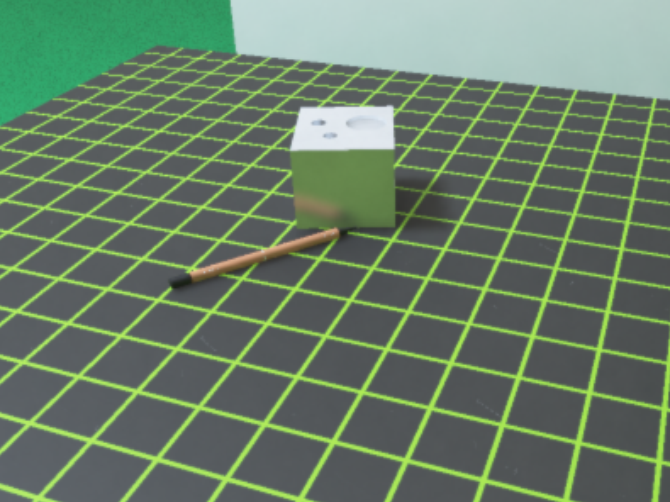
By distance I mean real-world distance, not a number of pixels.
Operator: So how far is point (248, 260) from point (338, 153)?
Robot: about 99 mm
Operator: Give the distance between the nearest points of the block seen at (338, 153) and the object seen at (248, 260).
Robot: about 5 mm
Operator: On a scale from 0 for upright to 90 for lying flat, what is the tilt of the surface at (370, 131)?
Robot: about 85 degrees
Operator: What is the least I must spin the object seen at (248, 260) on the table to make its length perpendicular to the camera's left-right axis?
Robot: about 65 degrees
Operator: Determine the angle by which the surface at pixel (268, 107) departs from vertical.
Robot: about 90 degrees
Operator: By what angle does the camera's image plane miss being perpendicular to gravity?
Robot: about 58 degrees
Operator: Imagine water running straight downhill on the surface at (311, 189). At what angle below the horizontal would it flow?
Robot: about 90 degrees
